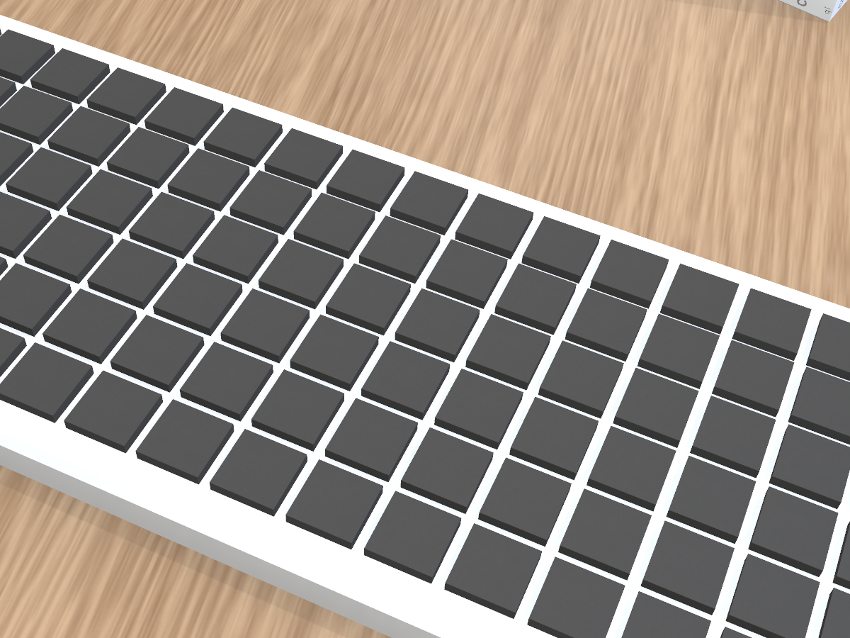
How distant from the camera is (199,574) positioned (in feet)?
0.927

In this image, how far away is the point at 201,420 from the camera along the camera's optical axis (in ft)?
0.947

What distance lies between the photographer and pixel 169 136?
0.352m

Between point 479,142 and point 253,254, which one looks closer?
point 253,254

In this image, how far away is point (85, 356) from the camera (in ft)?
0.989

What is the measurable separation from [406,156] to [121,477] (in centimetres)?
12.5

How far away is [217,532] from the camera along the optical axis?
0.902 ft

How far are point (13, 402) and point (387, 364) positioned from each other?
0.087 metres

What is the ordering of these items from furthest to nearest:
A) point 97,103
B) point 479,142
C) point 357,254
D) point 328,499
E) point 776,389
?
point 479,142, point 97,103, point 357,254, point 776,389, point 328,499

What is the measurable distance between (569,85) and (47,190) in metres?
0.164

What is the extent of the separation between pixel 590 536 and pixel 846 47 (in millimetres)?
224

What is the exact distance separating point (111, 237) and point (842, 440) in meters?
0.188

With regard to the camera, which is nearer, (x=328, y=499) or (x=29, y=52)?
(x=328, y=499)

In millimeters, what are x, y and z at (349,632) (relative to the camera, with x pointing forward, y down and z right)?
(276, 69, -17)

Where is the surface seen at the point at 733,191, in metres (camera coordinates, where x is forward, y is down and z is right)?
(0.371, -0.038, 0.091)

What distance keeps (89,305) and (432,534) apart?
0.104 meters

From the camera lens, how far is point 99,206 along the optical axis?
330 mm

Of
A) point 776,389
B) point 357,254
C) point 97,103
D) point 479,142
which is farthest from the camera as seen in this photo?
point 479,142

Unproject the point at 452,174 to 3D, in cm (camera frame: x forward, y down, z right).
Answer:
(34.9, -4.0, 0.8)

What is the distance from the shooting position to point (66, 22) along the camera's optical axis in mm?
404

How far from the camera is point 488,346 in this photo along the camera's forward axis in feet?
1.007

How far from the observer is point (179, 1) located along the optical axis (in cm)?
41.4
